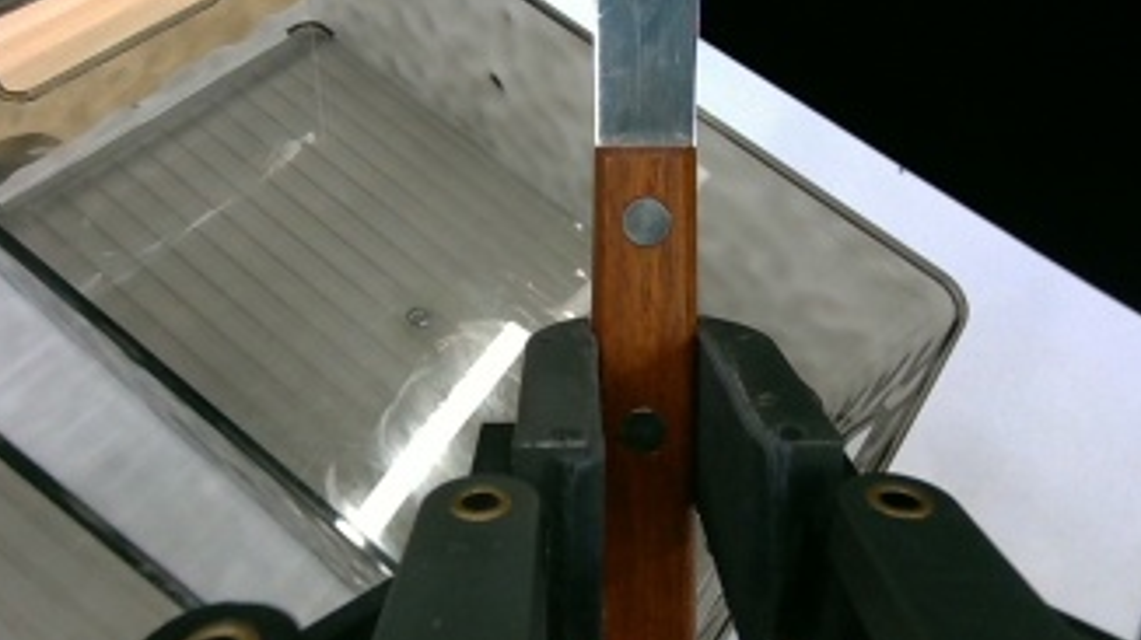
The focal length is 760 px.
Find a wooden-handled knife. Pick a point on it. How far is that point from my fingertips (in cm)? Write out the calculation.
Where the fingertips would meet: pixel (649, 372), depth ≈ 11.2 cm
Wooden-handled knife: pixel (645, 281), depth ≈ 8.8 cm
Ahead = object depth − fingertip depth = 8.8 − 11.2 = -2.4 cm
Right of the fingertips ≈ -0.3 cm
Down from the fingertips ≈ -1.2 cm
Distance = √(ahead² + right² + down²) = √((-2.4)² + (-0.3)² + (-1.2)²) = 2.7 cm
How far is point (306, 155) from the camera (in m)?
0.28
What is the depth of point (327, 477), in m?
0.22
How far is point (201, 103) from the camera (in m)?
0.28
